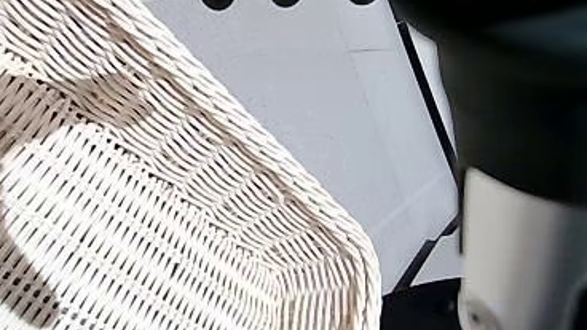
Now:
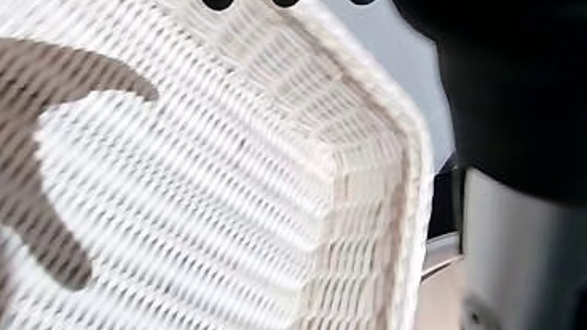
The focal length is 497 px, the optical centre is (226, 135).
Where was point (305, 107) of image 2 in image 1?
[247, 227]
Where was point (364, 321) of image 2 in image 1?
out of view
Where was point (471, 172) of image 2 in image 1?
on the gripper
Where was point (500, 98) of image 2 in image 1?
on the gripper
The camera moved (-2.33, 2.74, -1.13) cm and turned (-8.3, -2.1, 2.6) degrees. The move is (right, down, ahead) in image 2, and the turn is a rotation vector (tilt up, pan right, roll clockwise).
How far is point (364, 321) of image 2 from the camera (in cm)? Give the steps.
In image 1: out of view, so can't triangulate
Depth ≈ 27.1 cm
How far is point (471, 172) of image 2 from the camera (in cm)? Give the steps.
In image 1: it moves with the camera, so can't triangulate
Depth ≈ 7.0 cm
